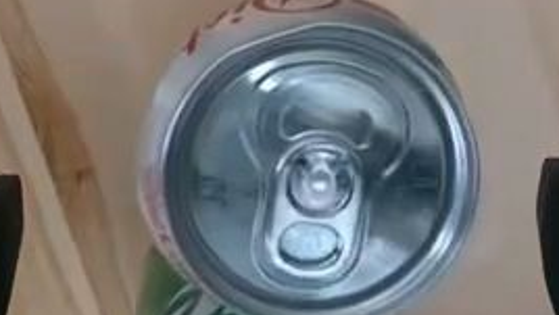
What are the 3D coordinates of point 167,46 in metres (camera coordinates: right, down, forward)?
(-0.039, -0.038, 0.230)

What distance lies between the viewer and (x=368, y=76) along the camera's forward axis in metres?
0.114

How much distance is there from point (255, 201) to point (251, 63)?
0.92 inches

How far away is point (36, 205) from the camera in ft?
0.766

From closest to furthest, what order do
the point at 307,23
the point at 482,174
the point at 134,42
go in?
the point at 307,23
the point at 134,42
the point at 482,174

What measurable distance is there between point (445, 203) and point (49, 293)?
6.59 inches

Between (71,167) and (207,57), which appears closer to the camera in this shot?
(207,57)

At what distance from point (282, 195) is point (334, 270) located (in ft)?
0.055

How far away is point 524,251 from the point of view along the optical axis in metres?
0.265

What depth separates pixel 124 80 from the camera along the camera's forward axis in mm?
230

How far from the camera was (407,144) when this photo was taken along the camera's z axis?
11.7 centimetres

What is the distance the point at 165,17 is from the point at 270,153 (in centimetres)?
12.8

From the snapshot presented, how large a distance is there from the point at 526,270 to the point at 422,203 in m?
0.162

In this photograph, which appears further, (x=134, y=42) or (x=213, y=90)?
(x=134, y=42)

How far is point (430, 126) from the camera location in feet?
0.386

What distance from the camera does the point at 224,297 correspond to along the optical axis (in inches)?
4.93

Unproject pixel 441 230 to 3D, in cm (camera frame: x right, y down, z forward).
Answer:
(2.7, 1.2, 12.4)

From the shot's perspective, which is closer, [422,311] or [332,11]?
[332,11]

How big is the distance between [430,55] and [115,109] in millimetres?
141

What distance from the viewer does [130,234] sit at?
24.1 cm

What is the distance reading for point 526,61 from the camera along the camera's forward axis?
0.828ft

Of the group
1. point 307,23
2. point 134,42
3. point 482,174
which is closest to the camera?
point 307,23

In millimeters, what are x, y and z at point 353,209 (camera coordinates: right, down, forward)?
(12, 8, 117)
